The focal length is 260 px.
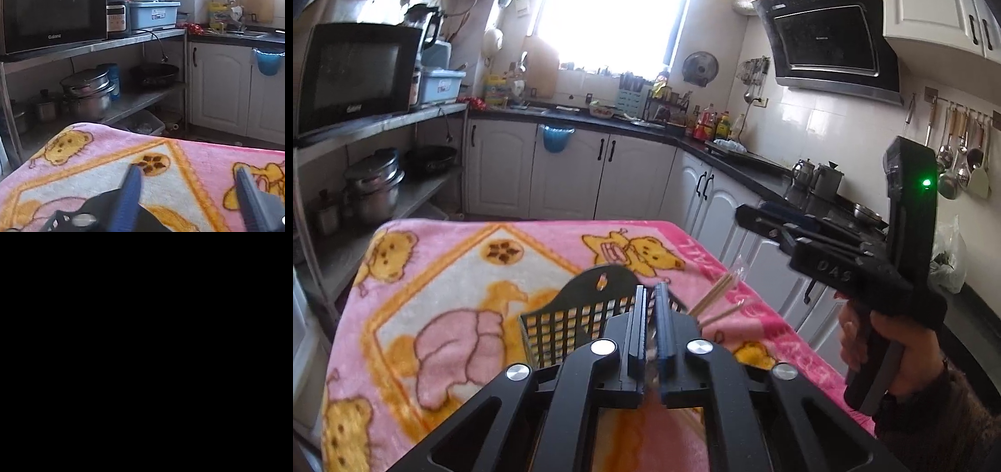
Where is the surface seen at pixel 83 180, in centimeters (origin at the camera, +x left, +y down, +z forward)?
(13.5, 14.1, 54.1)

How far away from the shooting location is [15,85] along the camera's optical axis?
115.9 centimetres

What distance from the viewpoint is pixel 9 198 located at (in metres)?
0.485

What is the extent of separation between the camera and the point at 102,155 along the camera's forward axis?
63.2 cm

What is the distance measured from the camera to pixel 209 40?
1493 mm

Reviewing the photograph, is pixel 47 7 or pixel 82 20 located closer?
pixel 47 7

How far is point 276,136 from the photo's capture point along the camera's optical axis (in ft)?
4.692

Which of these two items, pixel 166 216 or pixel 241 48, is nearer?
pixel 166 216

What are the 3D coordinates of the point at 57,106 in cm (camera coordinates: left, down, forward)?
(41.8, -4.5, 119.1)

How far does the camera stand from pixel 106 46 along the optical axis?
1.070m

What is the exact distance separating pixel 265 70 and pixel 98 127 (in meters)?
1.005

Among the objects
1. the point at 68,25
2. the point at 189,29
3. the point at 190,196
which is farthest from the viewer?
the point at 189,29

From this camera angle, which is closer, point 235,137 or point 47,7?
point 47,7

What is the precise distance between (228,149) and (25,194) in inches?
19.46

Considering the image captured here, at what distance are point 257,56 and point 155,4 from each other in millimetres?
638

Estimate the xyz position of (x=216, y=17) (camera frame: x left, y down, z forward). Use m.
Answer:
(-0.551, -0.769, 1.804)

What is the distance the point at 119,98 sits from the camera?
4.593ft

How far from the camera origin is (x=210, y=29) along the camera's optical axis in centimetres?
166.7

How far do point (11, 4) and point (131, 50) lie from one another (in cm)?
111.2

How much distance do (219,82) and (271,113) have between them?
381mm

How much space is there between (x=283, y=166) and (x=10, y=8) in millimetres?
935

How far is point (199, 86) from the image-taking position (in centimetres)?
166.1

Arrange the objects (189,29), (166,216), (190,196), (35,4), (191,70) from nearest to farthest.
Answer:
1. (166,216)
2. (190,196)
3. (35,4)
4. (189,29)
5. (191,70)
